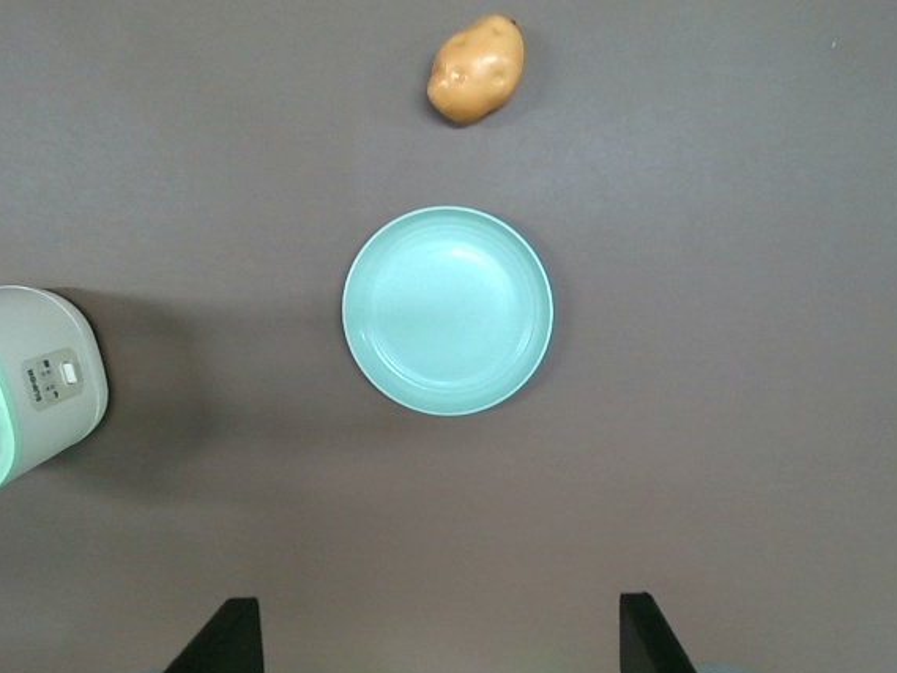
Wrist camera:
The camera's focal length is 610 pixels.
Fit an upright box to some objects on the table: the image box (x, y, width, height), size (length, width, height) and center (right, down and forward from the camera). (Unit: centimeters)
1. light blue plate: [342, 206, 211, 210], [19.4, 19.3, 1.8], [0.0, -2.2, 59.1] cm

